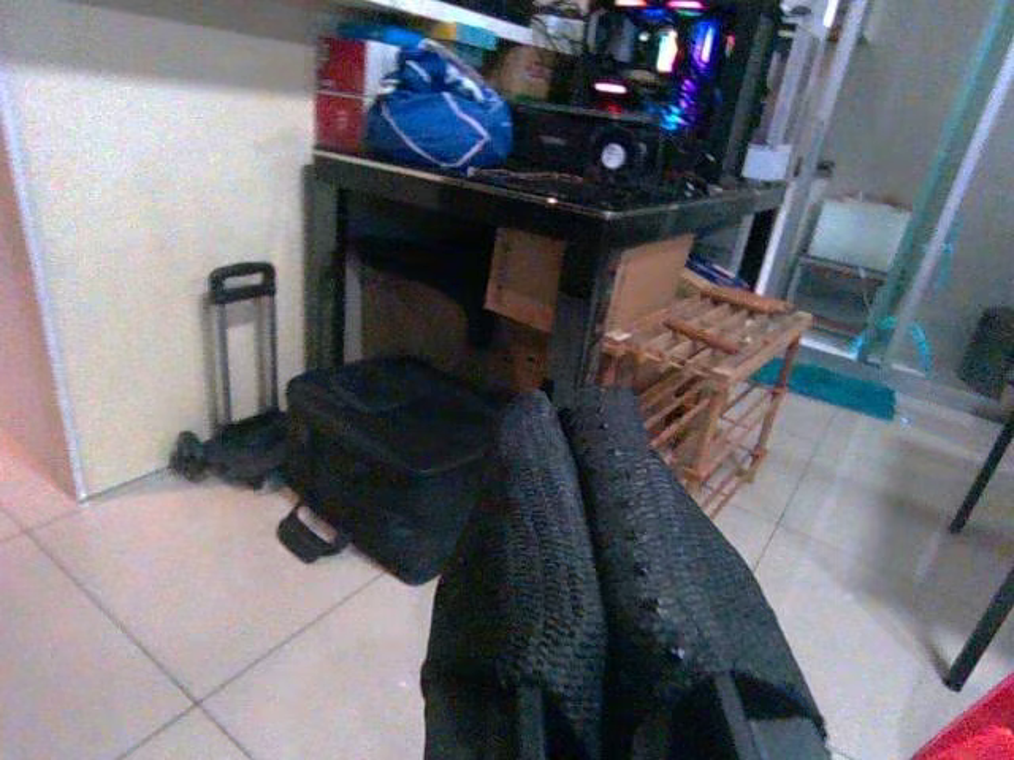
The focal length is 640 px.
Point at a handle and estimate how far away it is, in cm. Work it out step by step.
Location: (224, 293)
Edge pixels: (209, 288), (274, 275)
Span in pixels = √((274 - 209)² + (288 - 275)²) = 66 px
Physical span ≈ 13.5 cm
Depth = focal length · physical span / span in pixels = 640 · 13.5 / 66 = 130.9 cm
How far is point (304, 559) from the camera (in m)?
1.093
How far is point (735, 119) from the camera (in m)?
1.359
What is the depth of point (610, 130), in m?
1.227
